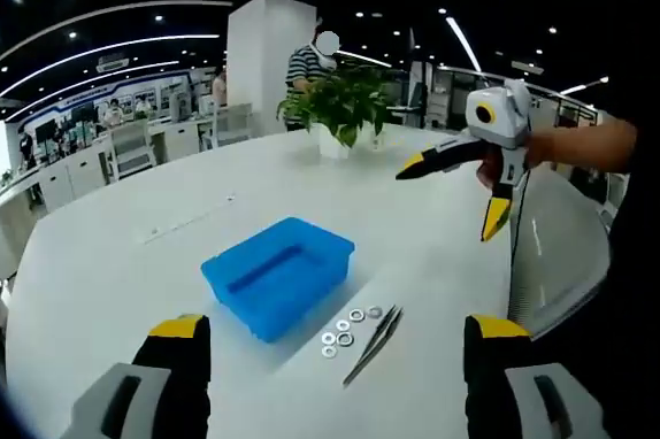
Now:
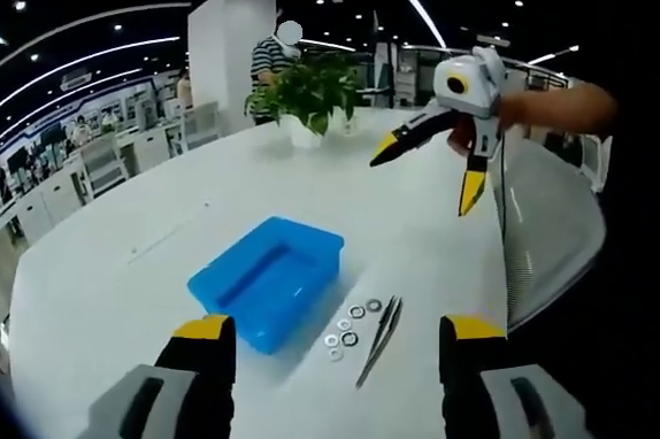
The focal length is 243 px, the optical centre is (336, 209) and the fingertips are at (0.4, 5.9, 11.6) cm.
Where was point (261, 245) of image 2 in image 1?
[276, 242]
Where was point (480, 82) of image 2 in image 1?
[506, 112]
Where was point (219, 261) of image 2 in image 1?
[233, 251]
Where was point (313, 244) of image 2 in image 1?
[325, 246]
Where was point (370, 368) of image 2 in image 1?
[361, 369]
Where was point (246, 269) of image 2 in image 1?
[259, 262]
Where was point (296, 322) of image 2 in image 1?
[297, 317]
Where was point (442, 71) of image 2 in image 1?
[471, 100]
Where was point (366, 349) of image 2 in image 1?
[359, 351]
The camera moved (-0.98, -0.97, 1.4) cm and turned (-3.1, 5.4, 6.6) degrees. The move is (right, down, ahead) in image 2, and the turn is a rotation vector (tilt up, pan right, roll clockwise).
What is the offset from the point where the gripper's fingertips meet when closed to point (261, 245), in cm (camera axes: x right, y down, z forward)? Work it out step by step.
In image 1: (276, 242)
Lens distortion: small
Corrected for the turn = (276, 242) rotated by (3.1, -5.4, -6.6) degrees = (255, 238)
Disparity in y = 238 - 245 = -7 px, too small to triangulate
Depth: about 33.3 cm
Right of the camera: about -10.6 cm
Down from the camera: about 5.2 cm
Offset = (right, down, depth) - fingertips = (-10.6, 5.2, 33.3) - (0.4, 5.9, 11.6) = (-11.0, -0.7, 21.7) cm
Between the fingers? no
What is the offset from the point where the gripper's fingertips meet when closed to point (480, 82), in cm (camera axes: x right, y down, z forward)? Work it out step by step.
In image 1: (506, 112)
Lens distortion: too large to triangulate
Depth: about 20.1 cm
Right of the camera: about 15.5 cm
Down from the camera: about -13.7 cm
Offset = (right, down, depth) - fingertips = (15.5, -13.7, 20.1) - (0.4, 5.9, 11.6) = (15.1, -19.6, 8.5) cm
Between the fingers? no
